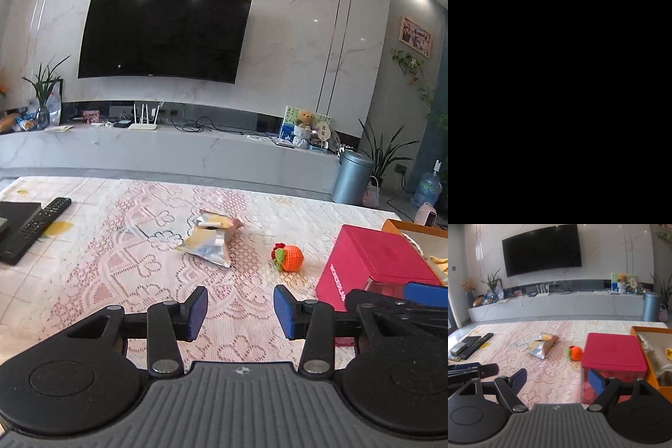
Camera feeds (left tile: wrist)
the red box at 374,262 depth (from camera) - 245 mm
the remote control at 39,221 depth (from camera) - 399 mm
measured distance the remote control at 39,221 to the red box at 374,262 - 544 mm
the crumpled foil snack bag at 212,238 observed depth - 397 mm
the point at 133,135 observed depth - 1617 mm
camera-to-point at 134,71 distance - 1493 mm
